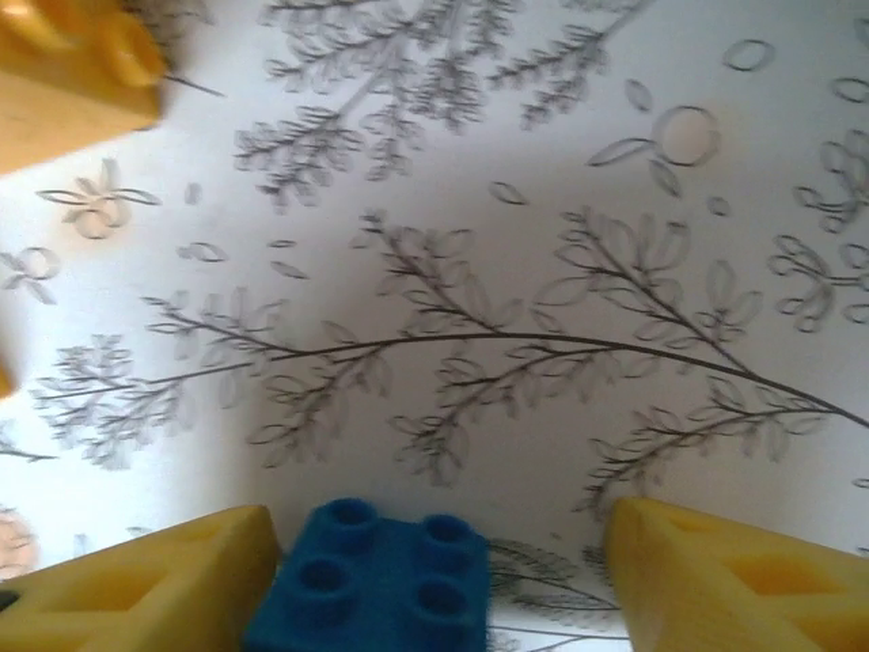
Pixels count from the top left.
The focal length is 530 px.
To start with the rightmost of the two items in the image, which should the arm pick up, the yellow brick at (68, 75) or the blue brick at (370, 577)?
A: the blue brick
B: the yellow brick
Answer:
A
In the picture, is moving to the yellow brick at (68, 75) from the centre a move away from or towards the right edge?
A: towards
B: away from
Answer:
B
